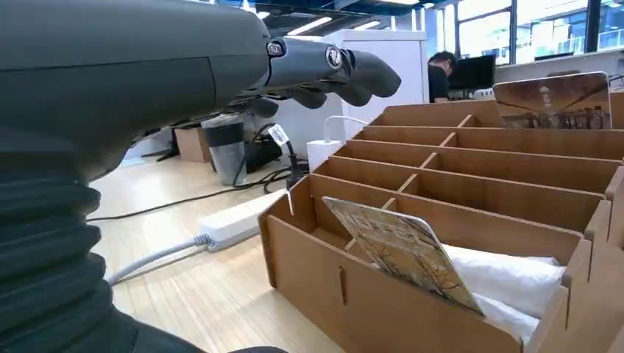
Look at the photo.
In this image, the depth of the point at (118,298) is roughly 11.2 inches.
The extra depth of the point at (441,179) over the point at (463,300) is 2.9 inches.
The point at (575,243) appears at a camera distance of 4.9 inches.
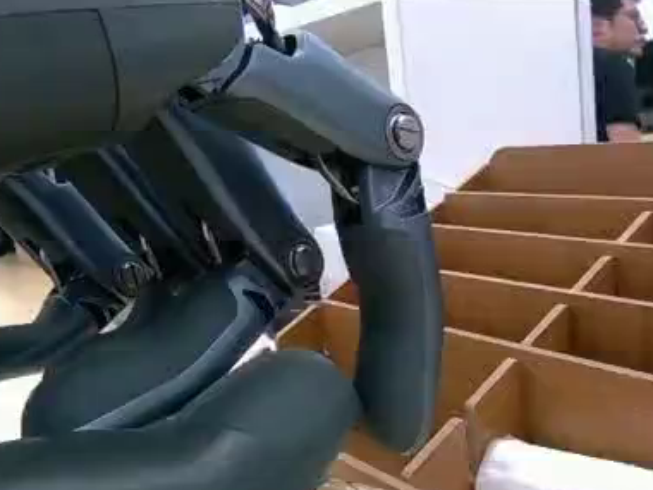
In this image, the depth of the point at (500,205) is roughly 10.9 inches.
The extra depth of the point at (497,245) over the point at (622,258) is 1.6 inches.
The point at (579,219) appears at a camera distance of 9.8 inches.
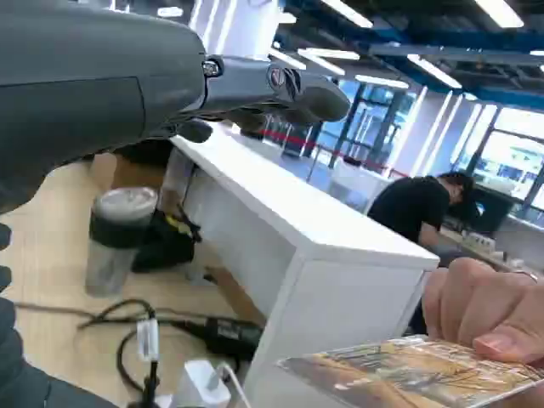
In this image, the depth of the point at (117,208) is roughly 20.8 inches.
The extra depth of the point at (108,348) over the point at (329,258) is 4.4 inches.
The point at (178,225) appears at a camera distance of 30.6 inches.
